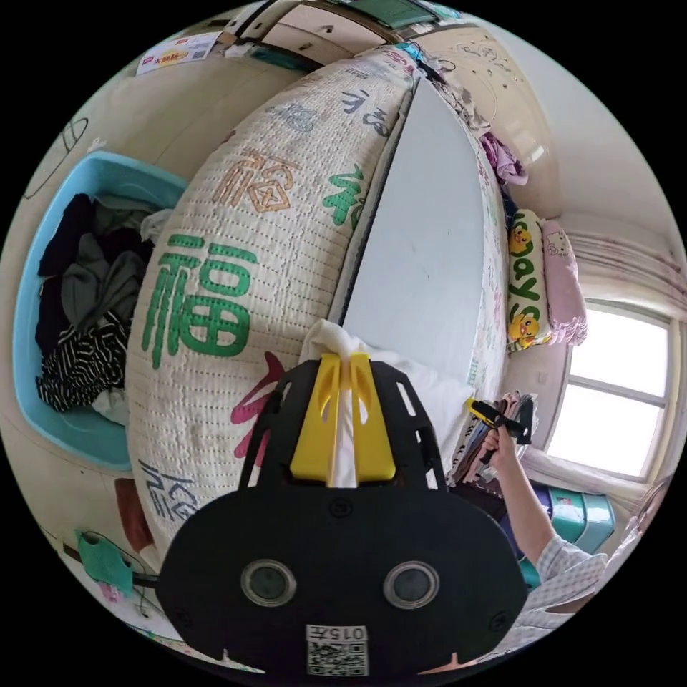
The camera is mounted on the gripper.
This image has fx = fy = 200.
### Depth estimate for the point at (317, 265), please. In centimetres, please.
~18.0cm

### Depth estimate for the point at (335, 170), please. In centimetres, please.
~17.2cm

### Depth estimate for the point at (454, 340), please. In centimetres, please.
~35.9cm

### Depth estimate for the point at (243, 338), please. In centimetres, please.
~14.7cm

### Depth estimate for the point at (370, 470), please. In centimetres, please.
~6.1cm

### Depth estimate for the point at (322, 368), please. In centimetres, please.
~11.0cm

